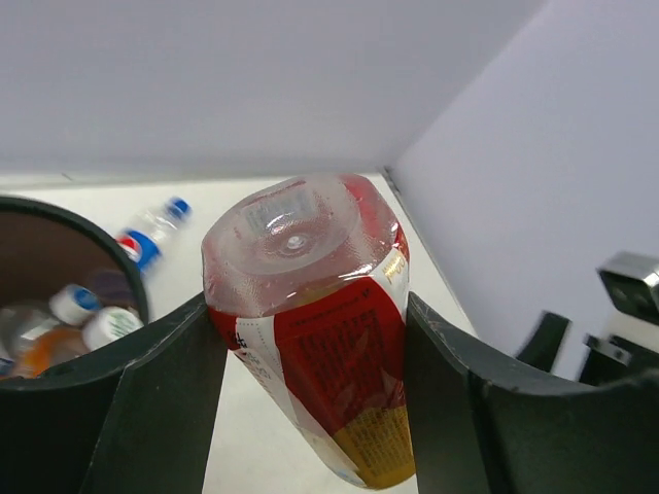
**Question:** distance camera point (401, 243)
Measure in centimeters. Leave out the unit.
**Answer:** 11.5

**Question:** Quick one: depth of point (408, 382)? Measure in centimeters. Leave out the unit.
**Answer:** 12.7

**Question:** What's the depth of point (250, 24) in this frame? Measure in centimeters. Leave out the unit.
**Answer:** 49.7

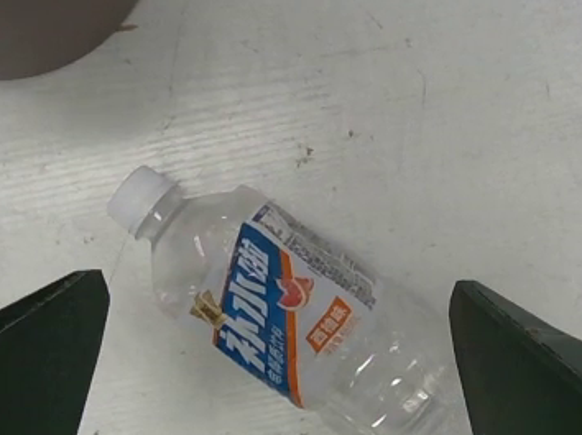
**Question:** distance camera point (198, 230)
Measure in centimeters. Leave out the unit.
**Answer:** 30.5

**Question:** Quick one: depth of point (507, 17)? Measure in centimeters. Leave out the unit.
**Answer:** 34.3

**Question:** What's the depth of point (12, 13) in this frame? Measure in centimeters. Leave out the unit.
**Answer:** 23.6

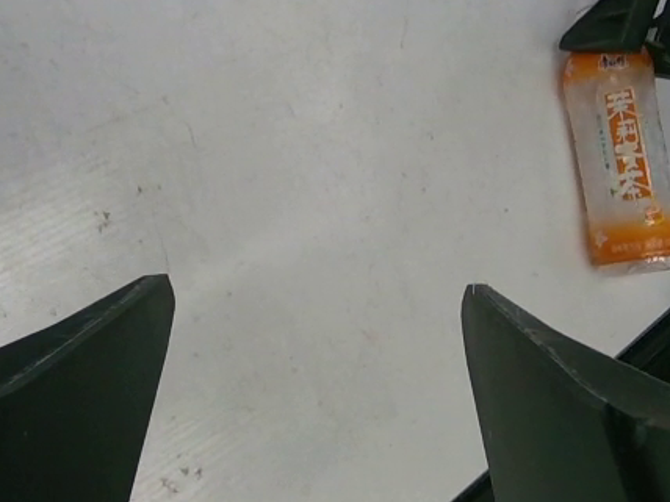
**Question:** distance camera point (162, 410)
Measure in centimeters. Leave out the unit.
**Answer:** 34.9

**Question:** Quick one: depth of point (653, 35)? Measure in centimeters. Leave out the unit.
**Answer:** 44.1

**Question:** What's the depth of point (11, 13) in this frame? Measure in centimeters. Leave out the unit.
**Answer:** 33.5

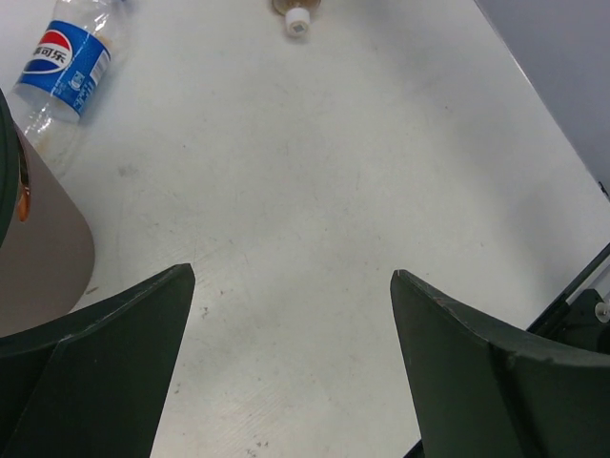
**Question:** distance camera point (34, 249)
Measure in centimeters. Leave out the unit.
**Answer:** 20.3

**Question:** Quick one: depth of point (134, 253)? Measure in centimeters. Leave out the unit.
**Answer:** 39.0

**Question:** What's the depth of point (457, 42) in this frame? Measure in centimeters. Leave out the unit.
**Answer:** 58.8

